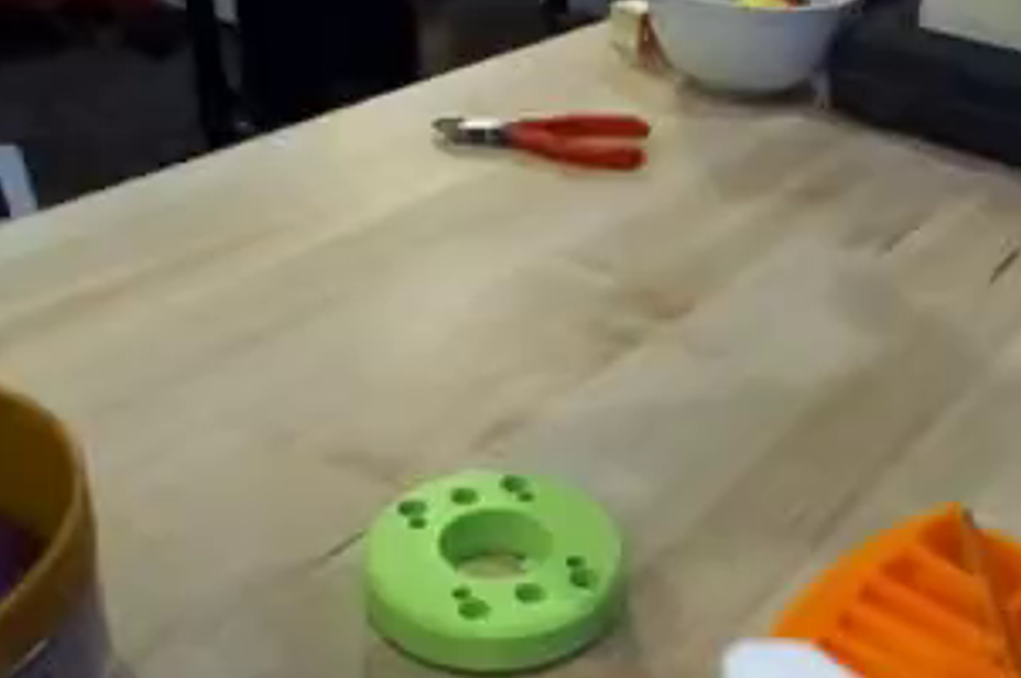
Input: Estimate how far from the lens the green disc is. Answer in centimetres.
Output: 43.3
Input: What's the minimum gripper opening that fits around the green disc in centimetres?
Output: 8.2
